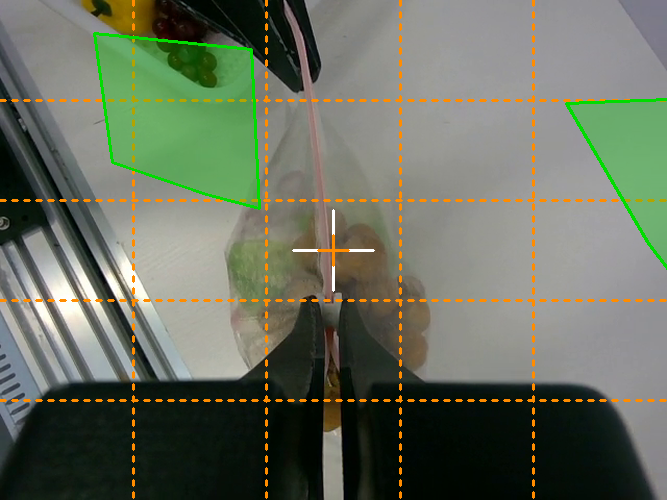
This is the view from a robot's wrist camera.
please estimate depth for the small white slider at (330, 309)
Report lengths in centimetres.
13.1 centimeters
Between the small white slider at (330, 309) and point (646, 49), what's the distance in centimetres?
63.8 centimeters
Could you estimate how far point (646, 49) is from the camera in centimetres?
52.9 centimeters
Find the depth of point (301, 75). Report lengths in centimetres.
16.1 centimeters
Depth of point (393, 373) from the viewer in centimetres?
8.3 centimeters
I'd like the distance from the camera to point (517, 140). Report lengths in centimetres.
49.5 centimeters
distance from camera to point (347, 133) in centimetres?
47.4 centimeters
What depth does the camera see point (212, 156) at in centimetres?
45.4 centimeters
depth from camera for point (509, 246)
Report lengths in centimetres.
47.6 centimeters
